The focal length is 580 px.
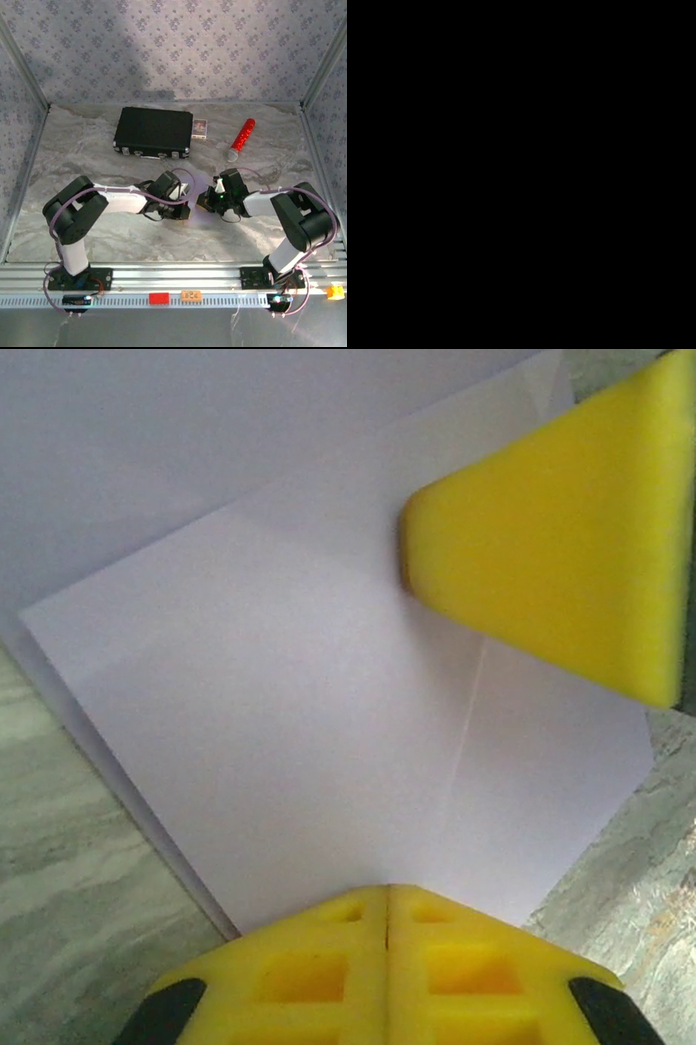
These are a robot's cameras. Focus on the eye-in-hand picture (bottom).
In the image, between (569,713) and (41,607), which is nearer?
(41,607)

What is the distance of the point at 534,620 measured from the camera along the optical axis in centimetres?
6.7

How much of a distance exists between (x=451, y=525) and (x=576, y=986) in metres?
0.06

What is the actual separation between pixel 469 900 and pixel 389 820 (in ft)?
0.09

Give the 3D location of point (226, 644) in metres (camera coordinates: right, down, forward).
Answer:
(-0.015, -0.007, 0.074)

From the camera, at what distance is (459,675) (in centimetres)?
9.6

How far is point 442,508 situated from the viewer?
0.07 m

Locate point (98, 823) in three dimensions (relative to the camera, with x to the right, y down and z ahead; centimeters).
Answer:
(-2.9, 1.5, 6.8)

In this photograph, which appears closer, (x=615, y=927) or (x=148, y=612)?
(x=148, y=612)

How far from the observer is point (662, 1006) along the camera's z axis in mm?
161

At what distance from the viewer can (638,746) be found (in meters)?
0.13

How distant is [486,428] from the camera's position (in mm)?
92

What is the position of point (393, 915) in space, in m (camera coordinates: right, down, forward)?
(0.006, 0.030, 0.078)

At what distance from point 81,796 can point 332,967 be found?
36mm

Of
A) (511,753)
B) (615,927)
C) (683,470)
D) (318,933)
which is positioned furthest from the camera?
(615,927)

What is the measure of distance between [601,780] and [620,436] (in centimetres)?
8.8

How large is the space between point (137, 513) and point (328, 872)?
5.5 cm

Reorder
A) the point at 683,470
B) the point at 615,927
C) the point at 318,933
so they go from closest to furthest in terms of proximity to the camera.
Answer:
the point at 683,470, the point at 318,933, the point at 615,927

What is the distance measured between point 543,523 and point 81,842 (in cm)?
6.3

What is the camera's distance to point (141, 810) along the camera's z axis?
7.1cm

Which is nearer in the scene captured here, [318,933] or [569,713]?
[318,933]

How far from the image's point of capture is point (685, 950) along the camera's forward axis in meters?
0.16

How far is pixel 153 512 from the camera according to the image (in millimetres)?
66
